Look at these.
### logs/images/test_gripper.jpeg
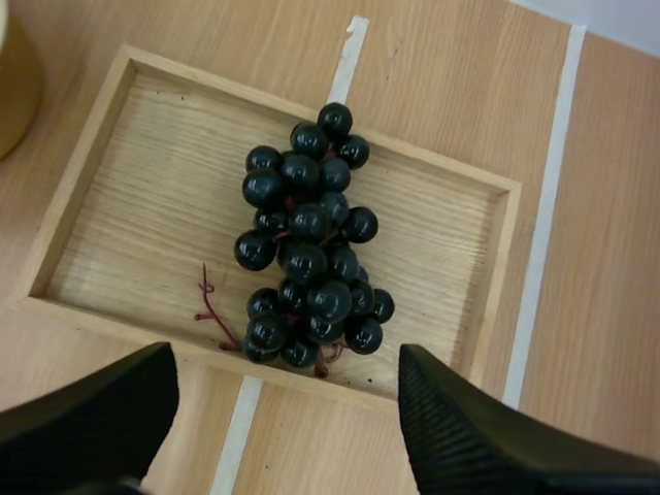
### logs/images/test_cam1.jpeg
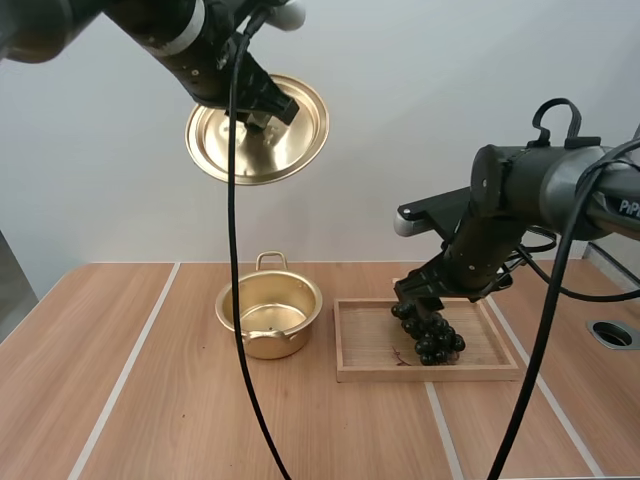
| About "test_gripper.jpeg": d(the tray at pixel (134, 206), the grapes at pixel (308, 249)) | 12 centimetres. |
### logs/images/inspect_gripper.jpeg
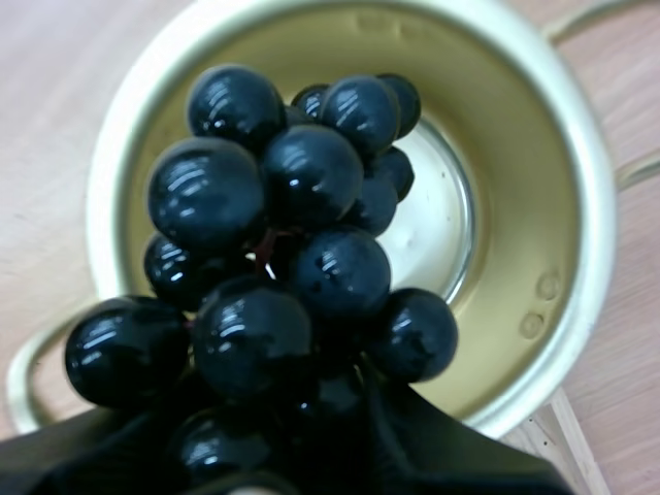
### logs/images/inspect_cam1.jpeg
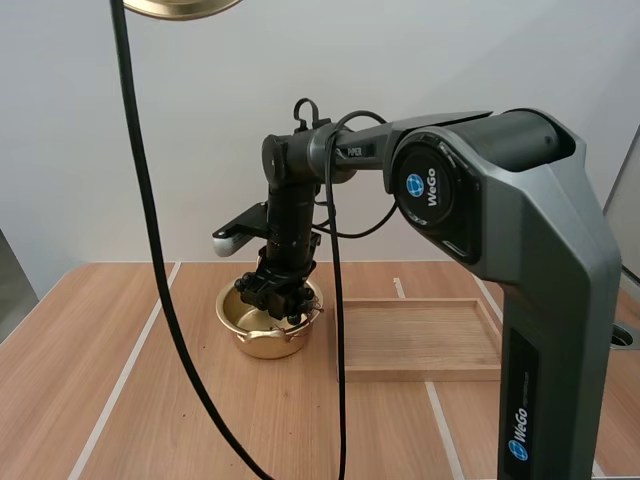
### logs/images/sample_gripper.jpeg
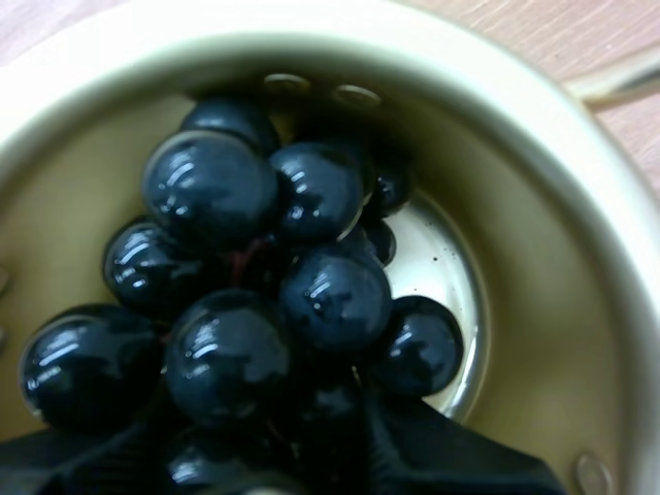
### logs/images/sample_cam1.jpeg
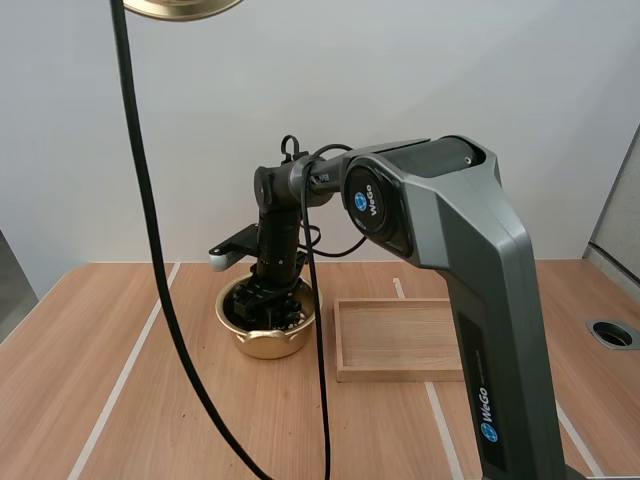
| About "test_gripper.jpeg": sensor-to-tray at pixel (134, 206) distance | 24 centimetres. |
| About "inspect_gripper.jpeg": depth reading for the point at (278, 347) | 7 centimetres. |
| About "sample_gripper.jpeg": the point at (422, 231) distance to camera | 14 centimetres. |
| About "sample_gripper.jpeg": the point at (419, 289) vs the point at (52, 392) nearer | The point at (52, 392). |
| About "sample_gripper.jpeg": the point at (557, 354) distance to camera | 10 centimetres. |
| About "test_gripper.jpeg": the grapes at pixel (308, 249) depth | 19 centimetres. |
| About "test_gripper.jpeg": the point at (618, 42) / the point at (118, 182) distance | 38 centimetres. |
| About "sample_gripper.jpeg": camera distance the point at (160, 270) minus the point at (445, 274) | -6 centimetres. |
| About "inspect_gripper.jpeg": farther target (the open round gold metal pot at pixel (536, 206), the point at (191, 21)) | The open round gold metal pot at pixel (536, 206). |
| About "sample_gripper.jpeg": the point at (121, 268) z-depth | 8 centimetres. |
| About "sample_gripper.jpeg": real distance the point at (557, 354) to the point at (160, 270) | 10 centimetres. |
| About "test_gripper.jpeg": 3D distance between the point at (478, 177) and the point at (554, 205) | 8 centimetres. |
